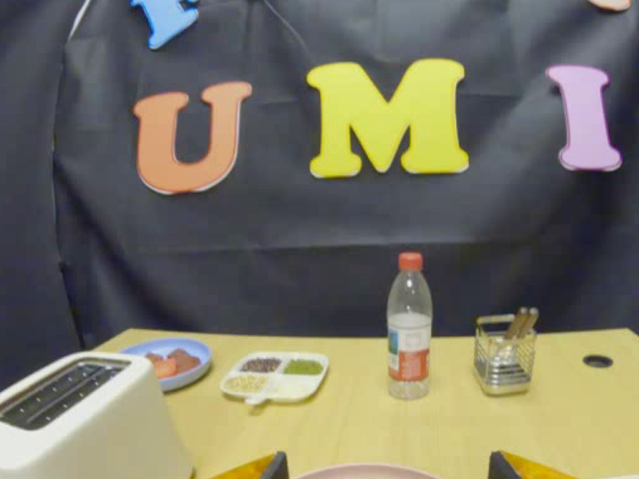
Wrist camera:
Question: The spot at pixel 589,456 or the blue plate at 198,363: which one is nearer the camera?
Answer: spot at pixel 589,456

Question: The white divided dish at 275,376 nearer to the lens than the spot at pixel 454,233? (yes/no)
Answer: yes

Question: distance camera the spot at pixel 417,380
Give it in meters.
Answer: 0.530

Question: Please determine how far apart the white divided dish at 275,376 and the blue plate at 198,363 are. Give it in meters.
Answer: 0.150

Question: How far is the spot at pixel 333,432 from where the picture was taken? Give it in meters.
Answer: 0.462

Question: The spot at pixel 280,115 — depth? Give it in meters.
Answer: 0.935

